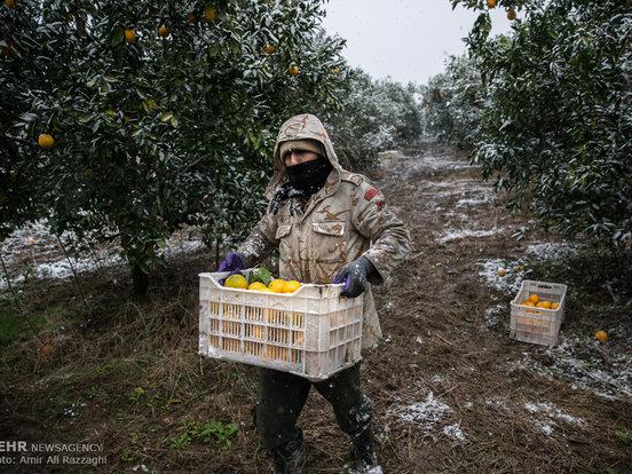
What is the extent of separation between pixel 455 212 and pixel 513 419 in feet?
24.3

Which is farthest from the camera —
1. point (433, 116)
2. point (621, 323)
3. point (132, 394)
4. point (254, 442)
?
point (433, 116)

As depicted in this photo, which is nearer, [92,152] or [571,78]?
[92,152]

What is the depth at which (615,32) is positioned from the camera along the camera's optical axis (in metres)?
4.07

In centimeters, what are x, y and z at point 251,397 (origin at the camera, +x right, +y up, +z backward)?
(-57, -142, -395)

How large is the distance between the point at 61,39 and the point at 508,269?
6105 millimetres

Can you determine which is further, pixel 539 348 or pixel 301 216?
pixel 539 348

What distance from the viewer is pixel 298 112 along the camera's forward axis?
560cm

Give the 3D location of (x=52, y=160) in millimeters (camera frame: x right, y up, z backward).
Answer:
(-2192, 633, -3775)

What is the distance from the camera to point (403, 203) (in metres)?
12.1

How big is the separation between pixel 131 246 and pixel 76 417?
1.50 m

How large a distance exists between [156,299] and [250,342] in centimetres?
353

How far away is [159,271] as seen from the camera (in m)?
5.93

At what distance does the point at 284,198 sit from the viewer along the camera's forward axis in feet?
9.32

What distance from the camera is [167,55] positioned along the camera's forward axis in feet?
11.9

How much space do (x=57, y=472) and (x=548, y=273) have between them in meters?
6.06

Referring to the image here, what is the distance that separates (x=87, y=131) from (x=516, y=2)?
4043 millimetres

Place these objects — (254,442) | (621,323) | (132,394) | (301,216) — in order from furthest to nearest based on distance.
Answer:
(621,323) → (132,394) → (254,442) → (301,216)

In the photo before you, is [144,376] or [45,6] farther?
[144,376]

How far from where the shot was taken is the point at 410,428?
139 inches

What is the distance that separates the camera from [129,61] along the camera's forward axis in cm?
363

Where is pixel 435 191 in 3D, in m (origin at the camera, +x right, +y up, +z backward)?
(3.60, 1.36, -13.31)

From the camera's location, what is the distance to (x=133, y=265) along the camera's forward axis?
161 inches
